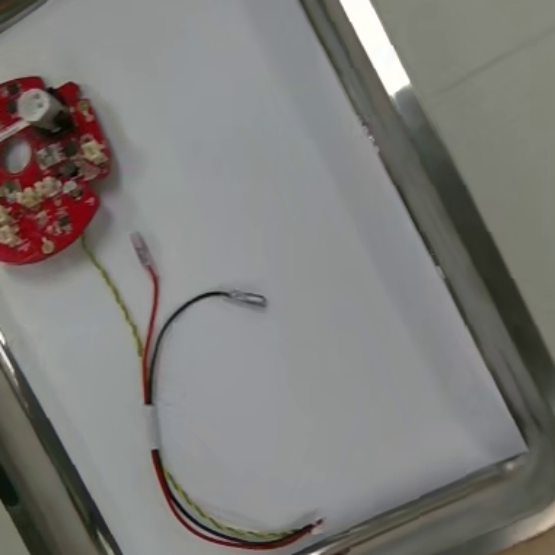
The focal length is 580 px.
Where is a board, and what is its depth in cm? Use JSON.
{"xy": [44, 188], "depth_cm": 26.9}
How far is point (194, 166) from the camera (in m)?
0.275
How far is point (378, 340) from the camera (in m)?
0.274
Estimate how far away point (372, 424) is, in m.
0.279
